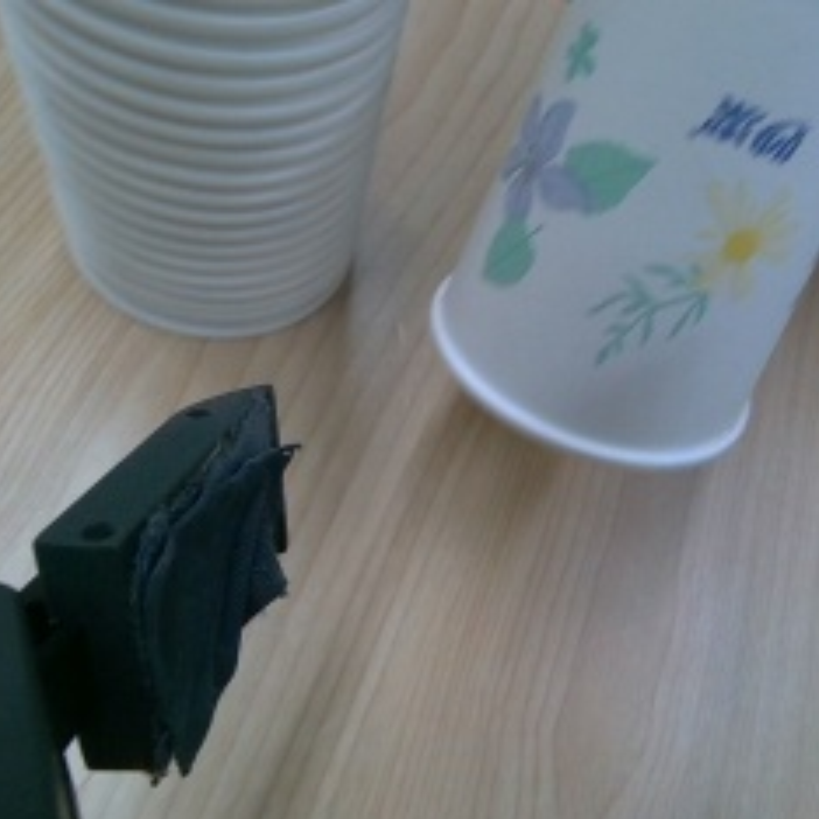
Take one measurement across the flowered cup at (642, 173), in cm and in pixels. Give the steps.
Real span ≈ 5.6 cm
Edge pixels: (527, 118), (817, 257)
Span in pixels = √((817 - 527)² + (257 - 118)²) = 322 px
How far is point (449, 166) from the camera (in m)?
0.237
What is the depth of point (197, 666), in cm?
7.5
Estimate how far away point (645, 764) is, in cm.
17.2
